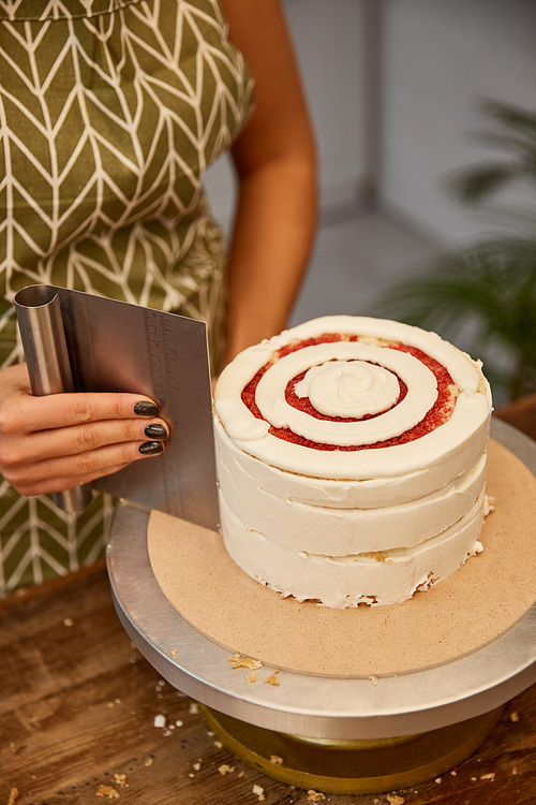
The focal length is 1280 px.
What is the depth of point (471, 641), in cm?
72.8
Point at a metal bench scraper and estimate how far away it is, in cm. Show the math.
Pixel: (135, 368)
Opposite edges: (47, 284), (217, 527)
Apparent span = sqrt((217 - 47)**2 + (527 - 284)**2) = 297 px
True span ~ 18.0 cm
Depth = focal length * true span / apparent span = 1280 * 18.0 / 297 = 77.6 cm
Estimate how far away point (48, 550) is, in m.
1.02
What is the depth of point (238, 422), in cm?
75.7
